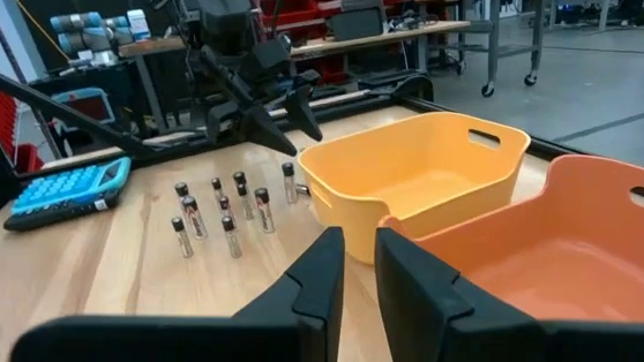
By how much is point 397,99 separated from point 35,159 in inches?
61.38

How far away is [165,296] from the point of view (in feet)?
1.104

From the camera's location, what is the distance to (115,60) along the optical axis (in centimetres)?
238.4

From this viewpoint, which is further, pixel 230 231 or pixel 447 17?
pixel 447 17

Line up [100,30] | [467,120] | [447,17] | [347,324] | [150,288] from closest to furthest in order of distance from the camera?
[347,324]
[150,288]
[467,120]
[100,30]
[447,17]

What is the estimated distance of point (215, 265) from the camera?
14.52 inches

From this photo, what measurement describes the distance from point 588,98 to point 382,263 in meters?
3.739

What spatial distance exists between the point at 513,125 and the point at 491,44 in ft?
3.352

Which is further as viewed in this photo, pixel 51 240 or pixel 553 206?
pixel 51 240

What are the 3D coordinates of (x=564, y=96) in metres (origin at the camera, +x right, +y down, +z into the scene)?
(2.102, -0.734, 3.175)

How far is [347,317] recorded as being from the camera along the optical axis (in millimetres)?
284

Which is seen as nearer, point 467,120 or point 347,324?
point 347,324

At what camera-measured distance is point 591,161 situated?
0.943 ft

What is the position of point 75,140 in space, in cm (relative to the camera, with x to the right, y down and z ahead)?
(-159.7, -26.6, 240.8)

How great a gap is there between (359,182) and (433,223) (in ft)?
0.417

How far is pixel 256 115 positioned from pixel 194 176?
0.184m

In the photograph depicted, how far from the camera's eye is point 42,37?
10.121 feet

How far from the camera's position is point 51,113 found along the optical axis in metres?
0.583

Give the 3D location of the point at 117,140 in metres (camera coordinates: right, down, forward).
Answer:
(-0.346, -0.069, 0.629)

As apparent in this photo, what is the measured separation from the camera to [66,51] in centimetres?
228.1

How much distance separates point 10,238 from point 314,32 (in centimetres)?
319.7

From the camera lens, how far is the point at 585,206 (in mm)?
298

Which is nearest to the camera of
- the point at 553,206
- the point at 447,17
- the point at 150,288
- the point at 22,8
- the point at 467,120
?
the point at 553,206
